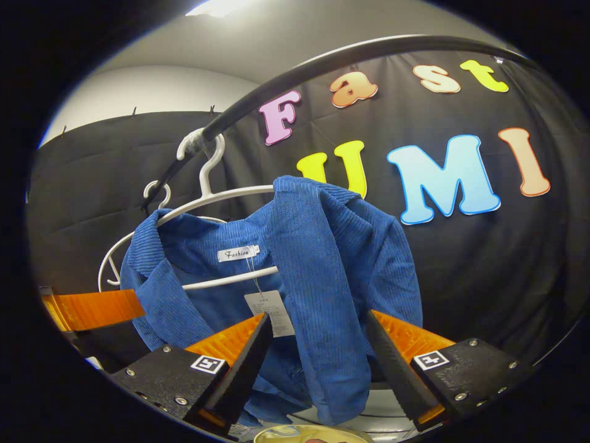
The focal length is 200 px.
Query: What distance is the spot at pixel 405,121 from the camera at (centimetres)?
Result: 54.6 centimetres or so.
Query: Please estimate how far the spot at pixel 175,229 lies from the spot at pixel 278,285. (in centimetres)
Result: About 15.1 centimetres, straight-line.
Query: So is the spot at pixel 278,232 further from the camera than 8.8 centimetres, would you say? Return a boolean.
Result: true
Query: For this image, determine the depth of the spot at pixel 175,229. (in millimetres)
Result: Maybe 213 millimetres.
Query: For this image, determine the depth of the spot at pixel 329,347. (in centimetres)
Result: Somewhere near 14.2 centimetres.
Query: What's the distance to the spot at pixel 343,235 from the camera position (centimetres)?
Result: It's about 18.8 centimetres away.
